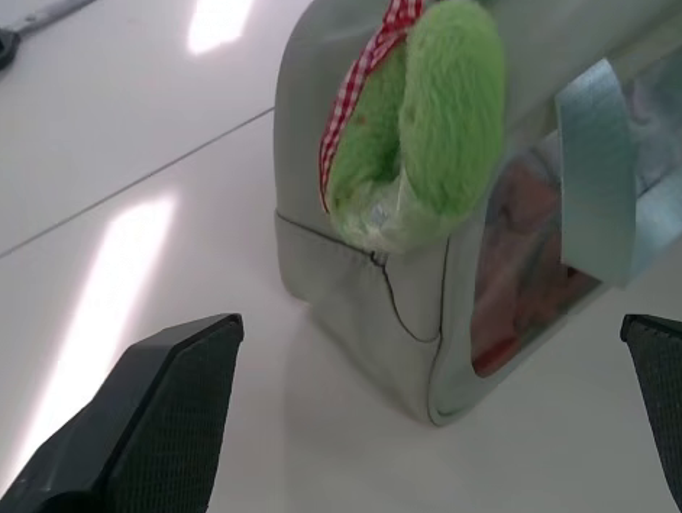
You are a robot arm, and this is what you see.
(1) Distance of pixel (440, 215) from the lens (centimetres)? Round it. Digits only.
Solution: 12
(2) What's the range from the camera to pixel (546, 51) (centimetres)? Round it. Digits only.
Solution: 14
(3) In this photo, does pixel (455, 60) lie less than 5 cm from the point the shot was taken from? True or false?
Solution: false
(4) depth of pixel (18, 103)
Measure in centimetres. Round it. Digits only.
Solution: 39
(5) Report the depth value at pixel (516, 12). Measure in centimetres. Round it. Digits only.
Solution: 14
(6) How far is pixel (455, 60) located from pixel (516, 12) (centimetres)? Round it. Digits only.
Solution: 4
